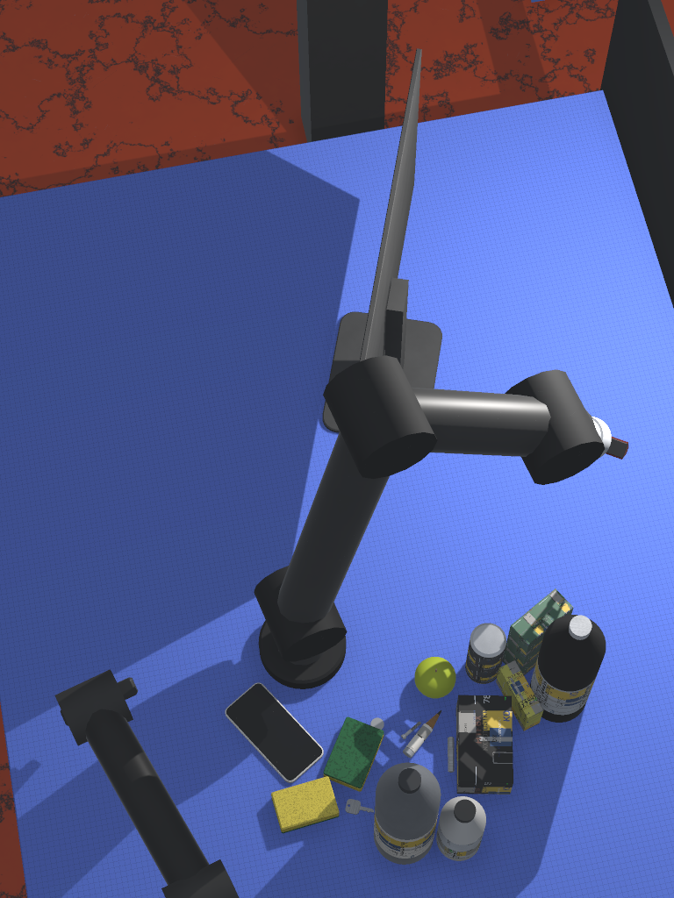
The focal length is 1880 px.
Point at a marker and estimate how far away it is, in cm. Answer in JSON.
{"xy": [420, 737], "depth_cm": 278.8}
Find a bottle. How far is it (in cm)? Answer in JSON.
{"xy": [567, 666], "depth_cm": 259.6}
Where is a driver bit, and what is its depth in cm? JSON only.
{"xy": [450, 755], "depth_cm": 278.5}
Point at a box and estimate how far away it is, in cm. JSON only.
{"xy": [534, 630], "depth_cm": 270.1}
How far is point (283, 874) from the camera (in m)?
2.72
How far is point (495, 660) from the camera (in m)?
2.74
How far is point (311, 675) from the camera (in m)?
2.81
